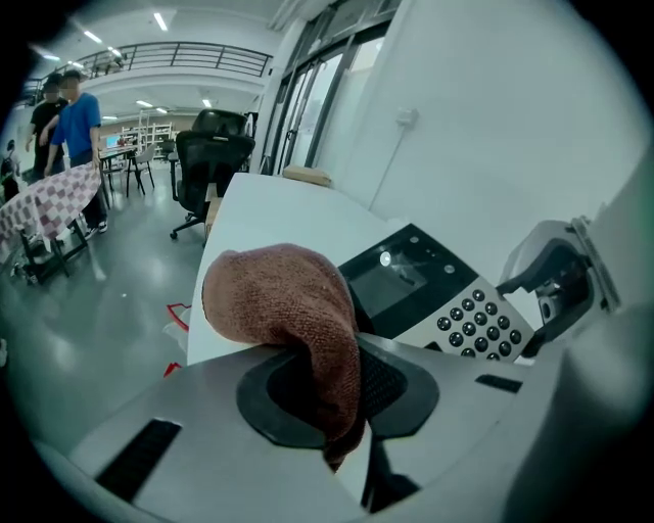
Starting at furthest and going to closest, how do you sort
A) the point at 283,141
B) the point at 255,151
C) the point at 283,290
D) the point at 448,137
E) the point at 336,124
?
the point at 255,151 > the point at 283,141 > the point at 336,124 > the point at 448,137 > the point at 283,290

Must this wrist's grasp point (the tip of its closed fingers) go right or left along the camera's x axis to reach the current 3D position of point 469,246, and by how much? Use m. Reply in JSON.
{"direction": "right", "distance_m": 0.429}

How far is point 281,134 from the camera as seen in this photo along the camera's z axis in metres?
1.98

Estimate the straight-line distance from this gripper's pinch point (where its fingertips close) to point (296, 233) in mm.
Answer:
262

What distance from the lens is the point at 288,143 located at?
5.959 ft

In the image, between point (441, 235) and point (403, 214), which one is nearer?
point (441, 235)

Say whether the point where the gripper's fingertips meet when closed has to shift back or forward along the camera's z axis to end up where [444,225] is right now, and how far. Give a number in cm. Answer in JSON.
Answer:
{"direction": "forward", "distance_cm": 33.6}

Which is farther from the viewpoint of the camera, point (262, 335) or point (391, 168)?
point (391, 168)

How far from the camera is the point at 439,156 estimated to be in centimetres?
41.6

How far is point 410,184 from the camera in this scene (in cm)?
52.9

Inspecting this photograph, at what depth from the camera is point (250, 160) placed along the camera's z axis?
261.3 centimetres

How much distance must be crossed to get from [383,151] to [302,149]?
147.0 cm

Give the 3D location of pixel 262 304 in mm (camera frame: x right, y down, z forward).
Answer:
(-39, 25, 84)

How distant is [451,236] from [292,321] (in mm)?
560

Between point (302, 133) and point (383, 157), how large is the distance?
5.245 ft

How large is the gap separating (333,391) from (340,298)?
6.1cm

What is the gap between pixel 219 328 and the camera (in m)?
0.09

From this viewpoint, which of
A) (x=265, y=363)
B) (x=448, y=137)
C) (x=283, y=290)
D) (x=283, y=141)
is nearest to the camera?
(x=265, y=363)

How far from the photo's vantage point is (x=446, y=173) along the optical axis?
0.41 m

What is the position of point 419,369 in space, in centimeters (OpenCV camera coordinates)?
(4.0, 4.9, 5.5)

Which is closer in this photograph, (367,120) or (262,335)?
(262,335)

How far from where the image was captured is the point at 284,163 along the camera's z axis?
1.97 meters

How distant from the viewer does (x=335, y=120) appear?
3.799ft

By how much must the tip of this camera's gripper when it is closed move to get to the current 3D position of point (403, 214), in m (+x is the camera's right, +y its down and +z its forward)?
(0.287, -0.243, 0.461)

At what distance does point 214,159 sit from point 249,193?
741mm

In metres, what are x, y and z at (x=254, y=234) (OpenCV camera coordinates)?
(-0.145, -0.053, 0.284)

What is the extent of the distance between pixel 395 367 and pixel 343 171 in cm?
94.3
